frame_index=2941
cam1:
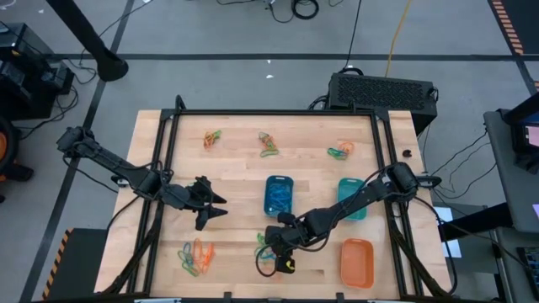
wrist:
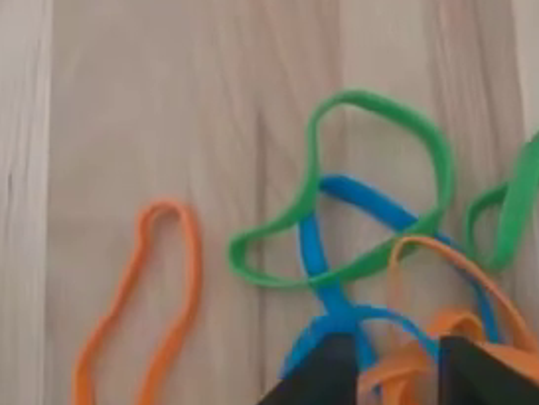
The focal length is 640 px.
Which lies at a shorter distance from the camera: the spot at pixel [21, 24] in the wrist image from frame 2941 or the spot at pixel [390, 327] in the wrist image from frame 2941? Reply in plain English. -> The spot at pixel [390, 327] in the wrist image from frame 2941, it seems.
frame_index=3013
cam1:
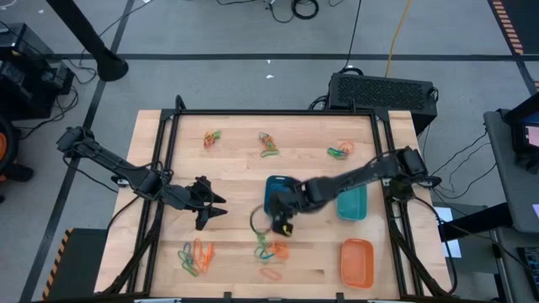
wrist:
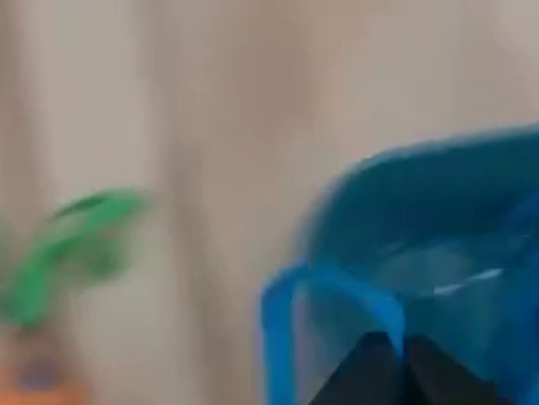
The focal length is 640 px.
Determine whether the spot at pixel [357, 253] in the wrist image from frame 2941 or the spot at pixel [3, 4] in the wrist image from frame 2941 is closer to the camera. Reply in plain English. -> Going with the spot at pixel [357, 253] in the wrist image from frame 2941.
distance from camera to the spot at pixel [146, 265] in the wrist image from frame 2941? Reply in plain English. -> 18.6 cm from the camera.
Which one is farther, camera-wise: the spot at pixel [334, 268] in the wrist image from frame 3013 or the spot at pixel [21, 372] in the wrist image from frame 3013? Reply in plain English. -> Probably the spot at pixel [21, 372] in the wrist image from frame 3013.
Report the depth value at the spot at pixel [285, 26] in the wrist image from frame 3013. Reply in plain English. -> The depth is 21.9 cm.
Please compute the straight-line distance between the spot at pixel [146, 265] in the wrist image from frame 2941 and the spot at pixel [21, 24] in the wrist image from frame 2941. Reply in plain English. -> About 9.3 cm, straight-line.
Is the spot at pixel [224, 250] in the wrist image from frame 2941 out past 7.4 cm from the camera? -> yes
